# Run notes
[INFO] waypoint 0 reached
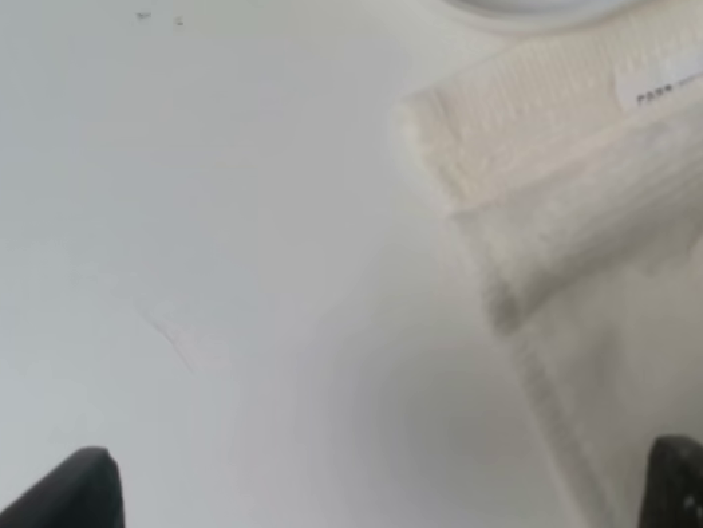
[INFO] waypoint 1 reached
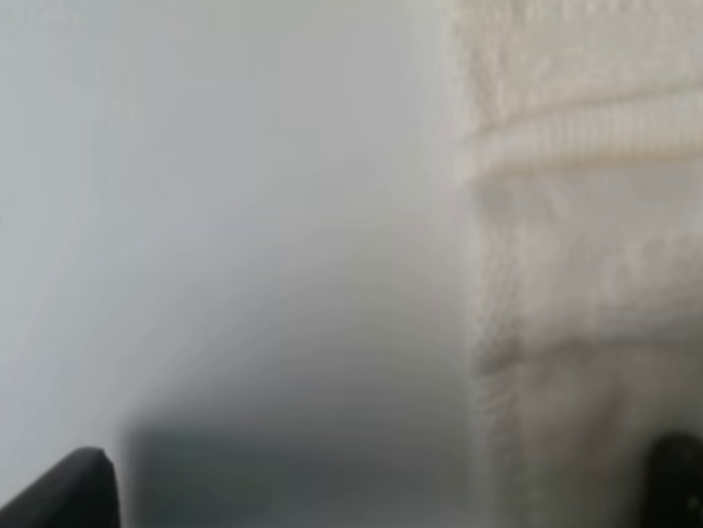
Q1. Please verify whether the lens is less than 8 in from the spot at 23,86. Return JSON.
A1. {"answer": true}

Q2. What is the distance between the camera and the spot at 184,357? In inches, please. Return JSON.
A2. {"answer_in": 4.6}

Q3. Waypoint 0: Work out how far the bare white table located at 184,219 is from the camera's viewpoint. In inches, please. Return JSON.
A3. {"answer_in": 7.2}

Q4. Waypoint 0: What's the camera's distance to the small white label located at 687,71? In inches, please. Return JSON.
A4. {"answer_in": 6.6}

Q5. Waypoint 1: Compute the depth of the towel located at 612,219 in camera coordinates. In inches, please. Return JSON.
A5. {"answer_in": 4.2}

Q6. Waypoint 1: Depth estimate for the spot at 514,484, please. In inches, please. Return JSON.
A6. {"answer_in": 4.5}

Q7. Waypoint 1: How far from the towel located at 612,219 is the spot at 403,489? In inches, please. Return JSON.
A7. {"answer_in": 1.9}

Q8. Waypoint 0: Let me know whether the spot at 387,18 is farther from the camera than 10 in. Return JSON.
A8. {"answer": false}

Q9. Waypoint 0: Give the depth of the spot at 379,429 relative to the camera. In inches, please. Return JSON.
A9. {"answer_in": 6.6}

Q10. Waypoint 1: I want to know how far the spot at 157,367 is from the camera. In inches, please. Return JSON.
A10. {"answer_in": 4.6}

